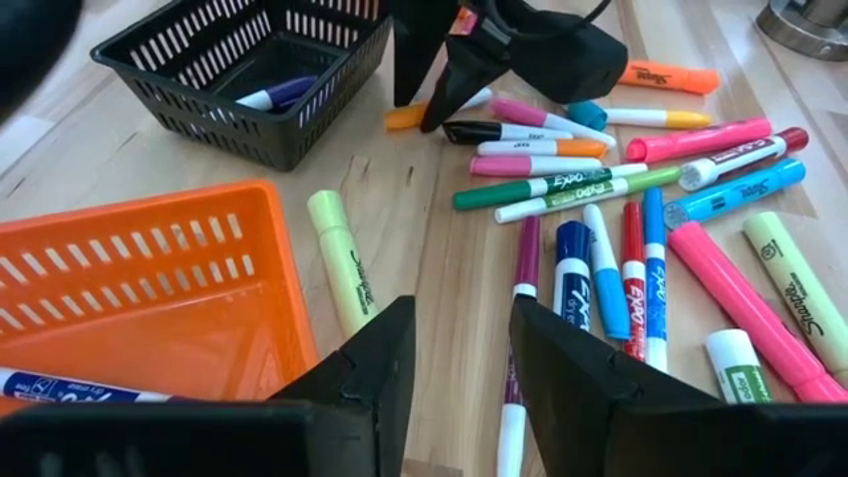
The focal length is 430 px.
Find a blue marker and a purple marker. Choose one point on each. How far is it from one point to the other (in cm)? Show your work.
Blue marker: at (573, 296), depth ≈ 20.5 cm
Purple marker: at (281, 94), depth ≈ 27.1 cm
Offset in the image plane ≈ 20.1 cm
Depth offset = 27.1 - 20.5 = 6.6 cm
Distance = sqrt(offset in the image plane^2 + depth offset^2) = sqrt(20.1^2 + 6.6^2) = 21.2 cm
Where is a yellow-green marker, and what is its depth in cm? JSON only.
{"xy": [823, 323], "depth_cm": 21.6}
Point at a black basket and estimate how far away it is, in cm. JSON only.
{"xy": [210, 51], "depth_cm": 27.5}
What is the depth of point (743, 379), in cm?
19.0
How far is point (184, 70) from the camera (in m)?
0.261
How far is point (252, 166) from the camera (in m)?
0.250
